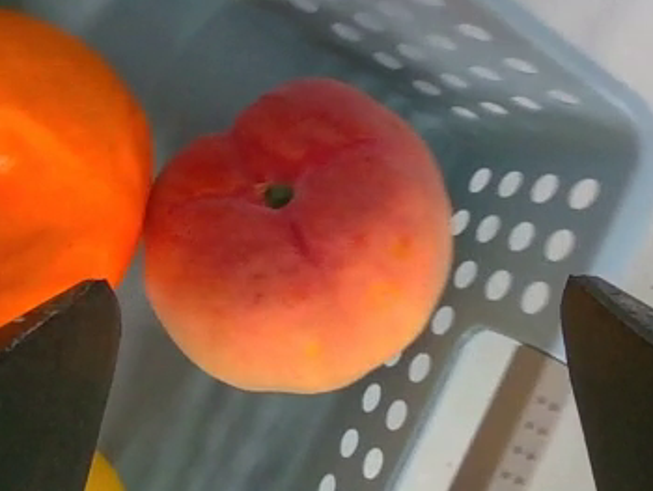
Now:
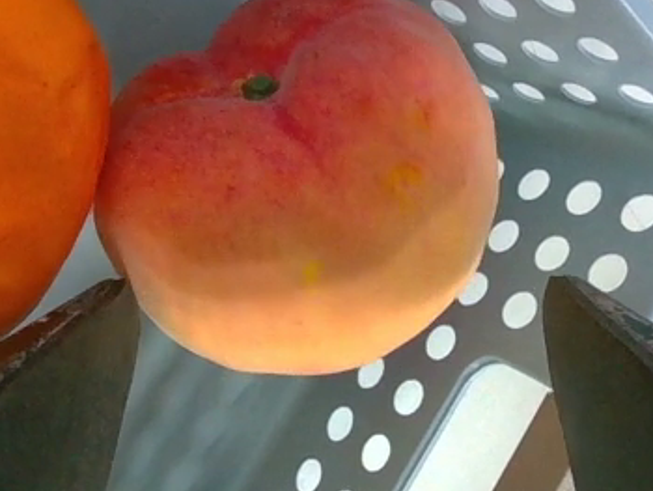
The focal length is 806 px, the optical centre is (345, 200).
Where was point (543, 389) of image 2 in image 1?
[519, 340]
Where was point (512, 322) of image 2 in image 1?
[493, 295]
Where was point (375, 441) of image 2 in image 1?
[397, 407]
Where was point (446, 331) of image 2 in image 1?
[446, 311]
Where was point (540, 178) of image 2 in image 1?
[513, 178]
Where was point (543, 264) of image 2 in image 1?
[515, 246]
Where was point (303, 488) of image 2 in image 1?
[345, 453]
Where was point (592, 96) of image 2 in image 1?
[536, 104]
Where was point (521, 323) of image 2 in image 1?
[499, 296]
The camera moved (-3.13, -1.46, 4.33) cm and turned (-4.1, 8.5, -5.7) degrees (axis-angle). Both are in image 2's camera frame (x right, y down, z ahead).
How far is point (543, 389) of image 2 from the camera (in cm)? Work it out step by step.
Match in image 1: (519, 340)
Lens distortion: small
Corrected for the turn = (519, 340) rotated by (4.1, -8.5, 5.7) degrees = (384, 289)
Disparity in x = 384 - 543 = -159 px
Pixels from centre = 384 - 345 = 39 px
Depth = (focal length * move right - pixels from centre * move ahead) / disparity = (806 * (-3.13) - 39 * 4.33) / (-159) = (-2522.78 - 168.87) / (-159) = -2691.65 / (-159) = 16.9 cm
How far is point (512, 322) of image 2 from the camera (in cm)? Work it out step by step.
Match in image 1: (493, 295)
Lens distortion: small
Corrected for the turn = (493, 295) rotated by (4.1, -8.5, 5.7) degrees = (364, 244)
Disparity in x = 364 - 512 = -148 px
Pixels from centre = 364 - 345 = 19 px
Depth = (focal length * move right - pixels from centre * move ahead) / disparity = (806 * (-3.13) - 19 * 4.33) / (-148) = (-2522.78 - 82.27) / (-148) = -2605.05 / (-148) = 17.6 cm
